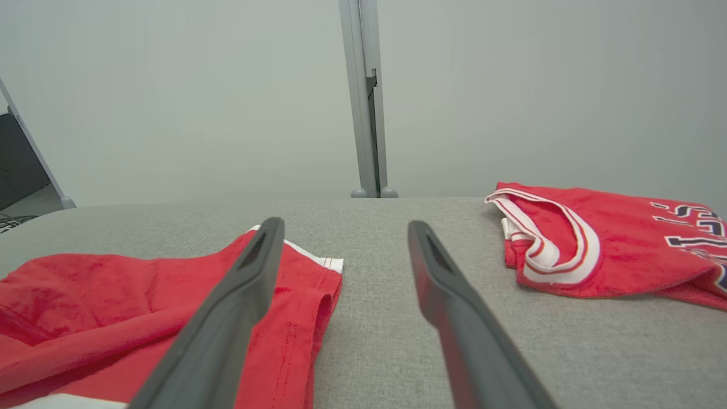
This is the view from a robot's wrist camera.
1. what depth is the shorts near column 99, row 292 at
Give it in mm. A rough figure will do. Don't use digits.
two hundred fifty-three millimetres
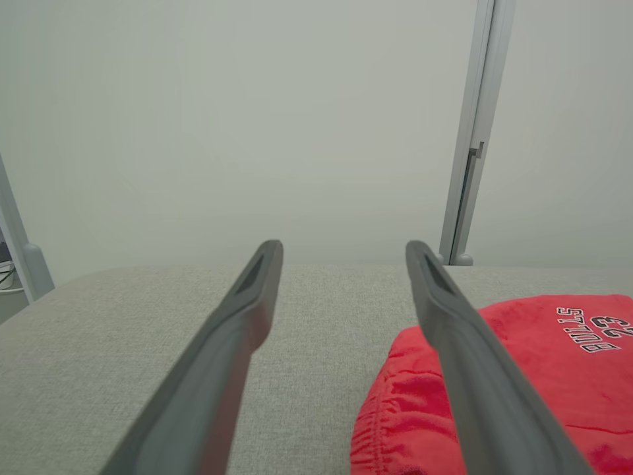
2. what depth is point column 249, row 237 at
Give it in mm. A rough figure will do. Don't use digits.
seven hundred eighty-eight millimetres
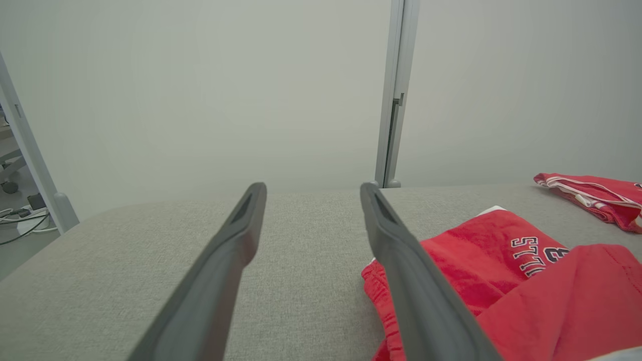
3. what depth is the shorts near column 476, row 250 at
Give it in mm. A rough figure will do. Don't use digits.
two hundred sixty-nine millimetres
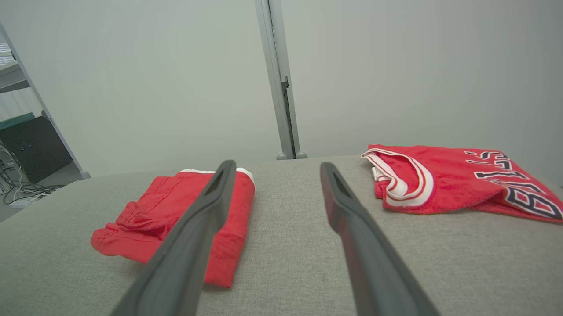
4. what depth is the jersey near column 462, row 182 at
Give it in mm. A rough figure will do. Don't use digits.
two hundred seventy-three millimetres
